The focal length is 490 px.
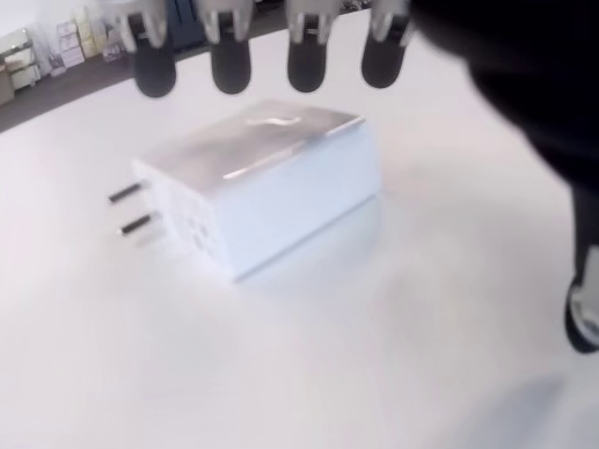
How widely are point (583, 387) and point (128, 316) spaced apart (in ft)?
0.40

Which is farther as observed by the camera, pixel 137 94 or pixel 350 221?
pixel 137 94

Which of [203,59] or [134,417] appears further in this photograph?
[203,59]

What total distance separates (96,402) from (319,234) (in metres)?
0.08

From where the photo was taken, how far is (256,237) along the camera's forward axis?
132 millimetres

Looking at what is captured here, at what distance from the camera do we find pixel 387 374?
0.329 ft

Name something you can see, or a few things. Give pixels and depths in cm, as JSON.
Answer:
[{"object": "white charger", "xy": [258, 197], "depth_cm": 12.7}]

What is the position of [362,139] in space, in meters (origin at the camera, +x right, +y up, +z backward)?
(0.019, 0.025, -0.143)

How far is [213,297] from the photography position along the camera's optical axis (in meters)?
0.13

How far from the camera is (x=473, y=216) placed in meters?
0.14

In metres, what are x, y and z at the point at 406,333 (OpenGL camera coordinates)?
(0.025, -0.026, -0.109)

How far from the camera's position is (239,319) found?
124 mm

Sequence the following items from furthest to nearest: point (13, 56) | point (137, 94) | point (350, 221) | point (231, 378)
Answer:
point (13, 56) > point (137, 94) > point (350, 221) > point (231, 378)

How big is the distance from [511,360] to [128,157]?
0.21 meters

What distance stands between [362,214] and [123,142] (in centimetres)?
17.2

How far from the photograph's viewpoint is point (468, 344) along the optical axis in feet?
0.34

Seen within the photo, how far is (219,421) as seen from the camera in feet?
0.32

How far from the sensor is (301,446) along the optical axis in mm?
89
